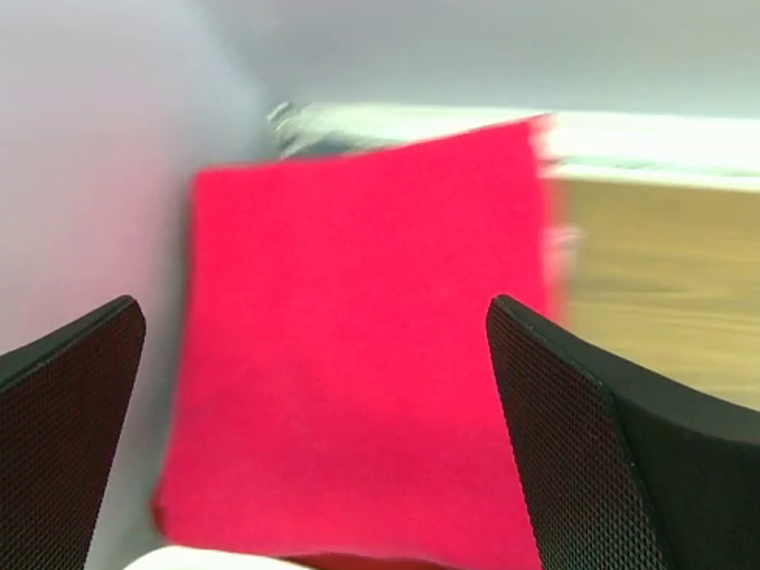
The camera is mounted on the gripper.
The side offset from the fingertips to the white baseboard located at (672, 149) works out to 9 in to the right.
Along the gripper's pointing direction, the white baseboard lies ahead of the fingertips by 9 in.
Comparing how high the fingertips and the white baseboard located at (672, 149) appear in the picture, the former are lower.
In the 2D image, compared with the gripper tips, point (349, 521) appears lower.
